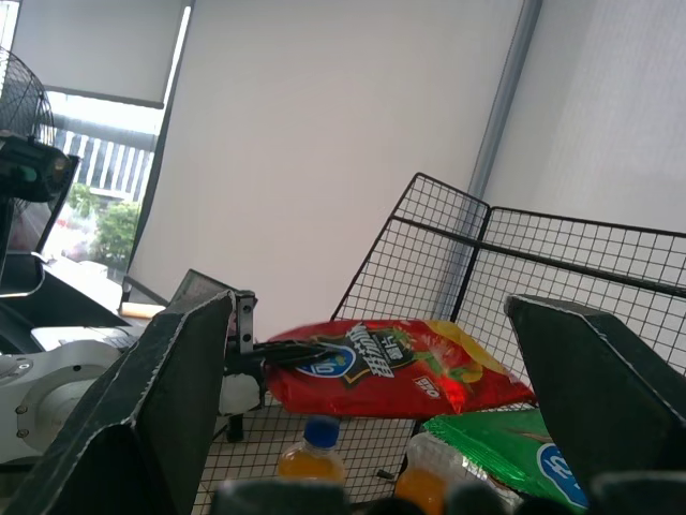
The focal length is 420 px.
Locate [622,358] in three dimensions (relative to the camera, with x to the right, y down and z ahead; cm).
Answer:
(4.5, 1.6, 6.7)

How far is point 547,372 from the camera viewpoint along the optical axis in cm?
8.7

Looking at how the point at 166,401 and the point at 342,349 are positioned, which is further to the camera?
the point at 342,349

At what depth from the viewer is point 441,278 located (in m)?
0.774

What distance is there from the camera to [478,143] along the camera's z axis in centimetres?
80.9

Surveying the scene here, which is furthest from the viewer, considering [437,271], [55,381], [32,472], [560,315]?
[437,271]

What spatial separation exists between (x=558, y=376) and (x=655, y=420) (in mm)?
22

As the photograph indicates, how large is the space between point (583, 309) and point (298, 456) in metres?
0.319

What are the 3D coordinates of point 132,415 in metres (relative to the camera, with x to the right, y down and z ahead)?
(-0.028, 0.022, 0.057)

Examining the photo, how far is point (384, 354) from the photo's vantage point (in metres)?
0.318

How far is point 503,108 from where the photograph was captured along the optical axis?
80.2 cm

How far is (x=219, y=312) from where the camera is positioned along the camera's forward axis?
0.094 metres

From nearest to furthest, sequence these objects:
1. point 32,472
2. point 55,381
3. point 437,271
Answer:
point 32,472, point 55,381, point 437,271

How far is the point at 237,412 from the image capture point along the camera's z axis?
337mm

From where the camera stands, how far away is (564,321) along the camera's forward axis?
0.081 m

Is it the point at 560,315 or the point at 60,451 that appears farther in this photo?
the point at 560,315

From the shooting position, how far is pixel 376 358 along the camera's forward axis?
314 millimetres

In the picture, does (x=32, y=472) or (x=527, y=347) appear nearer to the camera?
(x=32, y=472)

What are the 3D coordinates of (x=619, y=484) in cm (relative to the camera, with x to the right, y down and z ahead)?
(3.7, 3.0, 5.5)

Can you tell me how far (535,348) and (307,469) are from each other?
30.2cm

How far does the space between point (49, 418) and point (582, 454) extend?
12.00 inches
